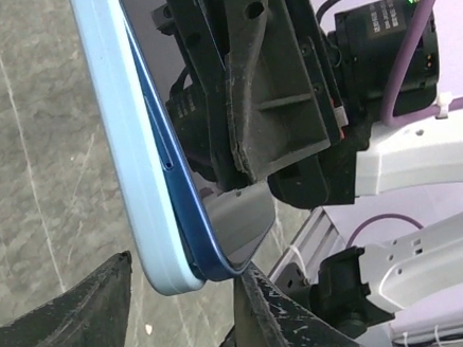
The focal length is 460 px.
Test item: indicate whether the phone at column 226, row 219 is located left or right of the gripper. Going by the photo, right.
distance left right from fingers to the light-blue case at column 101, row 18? Best guess: 1.9 cm to the left.
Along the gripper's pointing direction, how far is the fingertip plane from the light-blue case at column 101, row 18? 2.6 cm.
